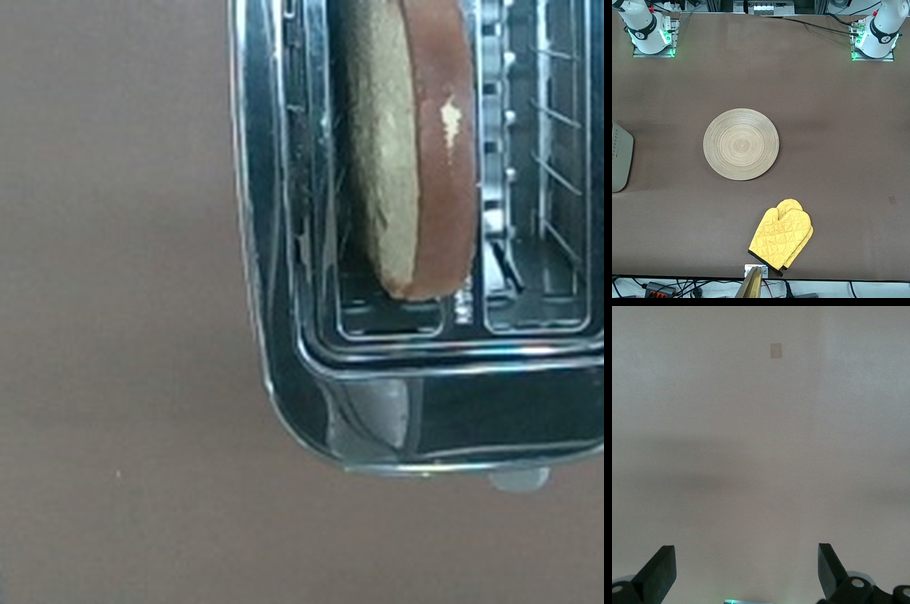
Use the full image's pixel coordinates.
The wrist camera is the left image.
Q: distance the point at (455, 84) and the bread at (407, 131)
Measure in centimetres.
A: About 2.2 centimetres.
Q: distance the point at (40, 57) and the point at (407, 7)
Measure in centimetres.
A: About 28.4 centimetres.
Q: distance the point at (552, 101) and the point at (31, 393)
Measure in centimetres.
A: About 32.8 centimetres.
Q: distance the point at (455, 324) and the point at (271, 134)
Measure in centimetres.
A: About 9.3 centimetres.
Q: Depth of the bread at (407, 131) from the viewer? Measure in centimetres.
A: About 32.3 centimetres.
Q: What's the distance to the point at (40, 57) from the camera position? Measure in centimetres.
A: About 54.7 centimetres.
